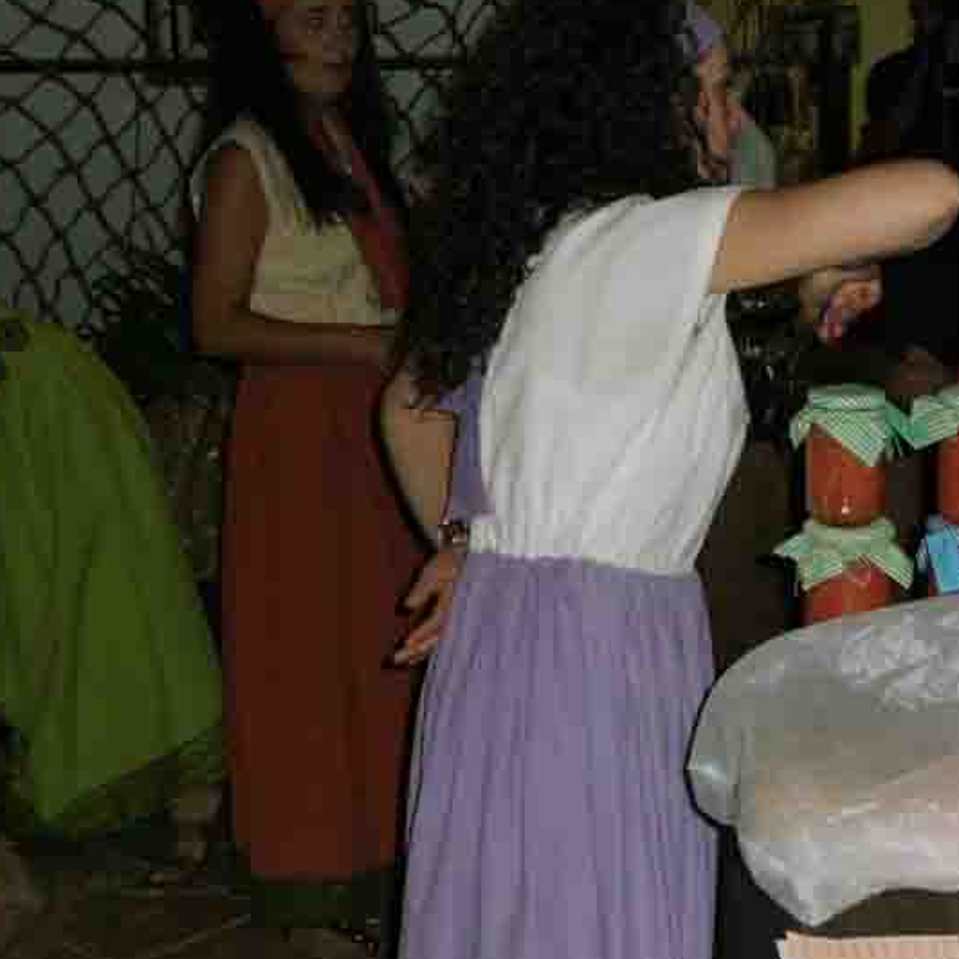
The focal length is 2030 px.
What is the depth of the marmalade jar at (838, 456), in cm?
199.4
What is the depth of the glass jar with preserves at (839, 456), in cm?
199.4
